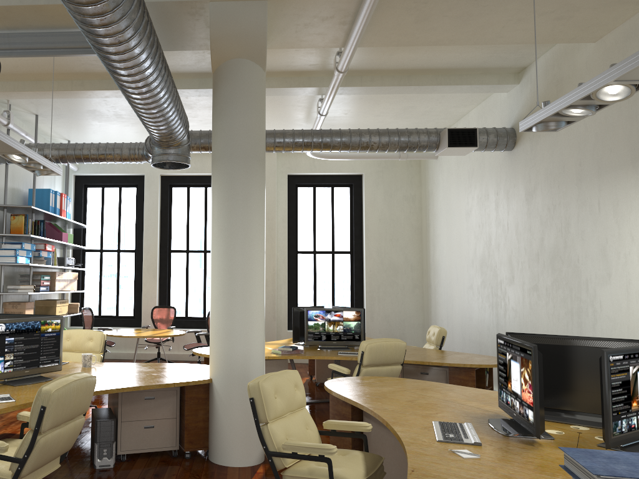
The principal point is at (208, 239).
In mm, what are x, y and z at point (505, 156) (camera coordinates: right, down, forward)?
(4134, -1154, 7724)

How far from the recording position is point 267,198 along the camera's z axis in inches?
452

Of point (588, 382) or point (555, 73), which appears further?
point (555, 73)

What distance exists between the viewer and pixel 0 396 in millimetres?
4133

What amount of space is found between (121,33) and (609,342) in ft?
12.5

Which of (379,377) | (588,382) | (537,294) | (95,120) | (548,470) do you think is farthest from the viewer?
(95,120)

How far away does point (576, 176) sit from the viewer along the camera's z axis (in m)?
6.03

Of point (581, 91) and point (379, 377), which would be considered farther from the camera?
point (379, 377)

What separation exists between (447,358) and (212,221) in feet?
11.8

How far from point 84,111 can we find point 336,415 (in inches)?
258

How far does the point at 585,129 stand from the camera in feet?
19.3

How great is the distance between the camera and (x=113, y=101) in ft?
28.5

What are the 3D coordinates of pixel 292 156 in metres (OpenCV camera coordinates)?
(1.77, -1.76, 11.75)

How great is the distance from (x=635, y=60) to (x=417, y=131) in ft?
14.3

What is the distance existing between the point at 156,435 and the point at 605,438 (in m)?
3.45

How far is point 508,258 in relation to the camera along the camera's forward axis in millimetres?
7593

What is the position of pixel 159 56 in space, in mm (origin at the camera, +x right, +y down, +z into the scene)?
(-423, -1563, 4722)

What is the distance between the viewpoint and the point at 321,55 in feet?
22.4

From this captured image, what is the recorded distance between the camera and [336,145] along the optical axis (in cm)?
760

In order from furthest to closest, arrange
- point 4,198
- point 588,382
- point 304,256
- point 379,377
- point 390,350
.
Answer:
1. point 304,256
2. point 4,198
3. point 390,350
4. point 379,377
5. point 588,382

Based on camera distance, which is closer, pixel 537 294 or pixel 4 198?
pixel 537 294

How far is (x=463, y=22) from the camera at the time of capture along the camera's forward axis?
532cm

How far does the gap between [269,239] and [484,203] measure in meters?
4.24
